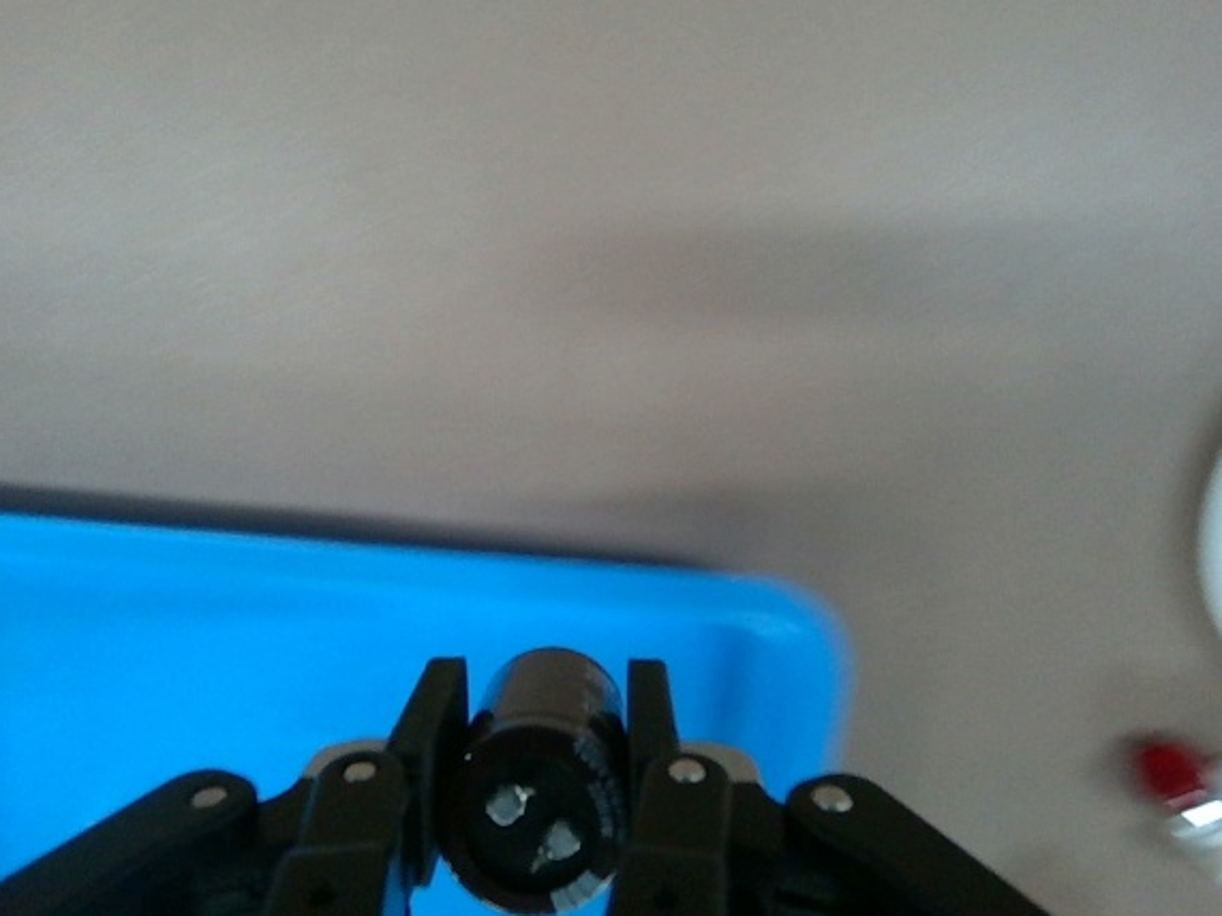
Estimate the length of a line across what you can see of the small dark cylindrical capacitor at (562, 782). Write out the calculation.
Physical size ≈ 2.6 cm
Opposite edges: (452, 782), (623, 782)
Size in the image = 623 - 452 = 171 px
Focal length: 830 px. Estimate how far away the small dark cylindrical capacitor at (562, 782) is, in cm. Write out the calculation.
Distance = focal length · physical size / size in the image = 830 · 2.6 / 171 = 12.6 cm
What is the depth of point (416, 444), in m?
0.274
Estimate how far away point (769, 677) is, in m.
0.275
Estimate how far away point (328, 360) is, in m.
0.267
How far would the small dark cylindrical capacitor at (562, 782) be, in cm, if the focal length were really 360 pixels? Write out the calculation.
Distance = focal length · physical size / size in the image = 360 · 2.6 / 171 = 5.5 cm
